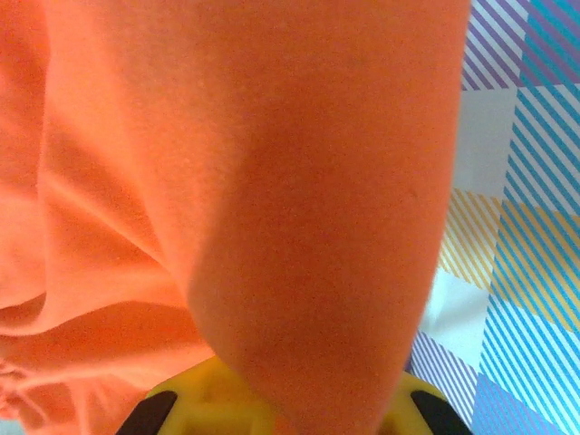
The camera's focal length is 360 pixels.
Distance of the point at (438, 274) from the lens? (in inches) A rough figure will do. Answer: That's 15in.
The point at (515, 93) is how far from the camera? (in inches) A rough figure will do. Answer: Approximately 11in.
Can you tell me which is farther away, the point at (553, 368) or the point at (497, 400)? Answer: Probably the point at (497, 400).
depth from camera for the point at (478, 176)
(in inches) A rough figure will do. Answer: Close to 12in.
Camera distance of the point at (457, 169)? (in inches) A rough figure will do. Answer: It's roughly 13in from the lens.
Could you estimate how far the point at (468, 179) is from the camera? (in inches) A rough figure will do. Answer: I'd estimate 13in.
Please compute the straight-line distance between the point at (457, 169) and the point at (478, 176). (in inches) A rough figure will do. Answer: Looks like 1in.
